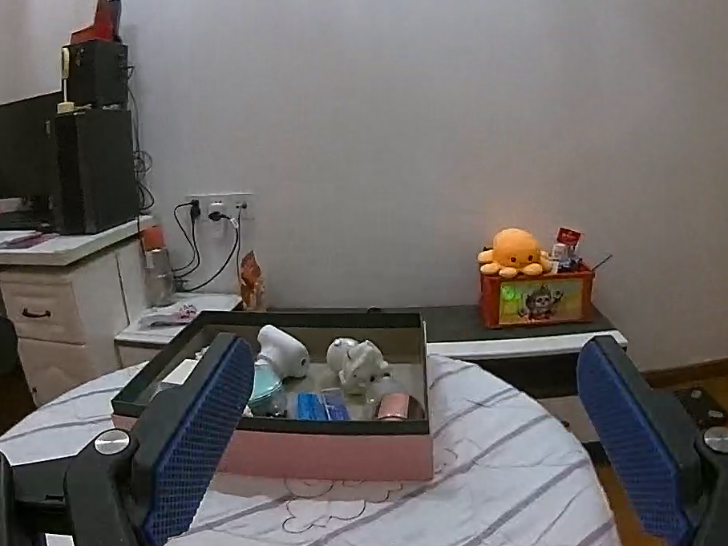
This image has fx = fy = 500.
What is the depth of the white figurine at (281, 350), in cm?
55.5
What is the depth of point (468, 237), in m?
1.599
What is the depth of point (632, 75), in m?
1.521
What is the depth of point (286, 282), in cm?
160.9
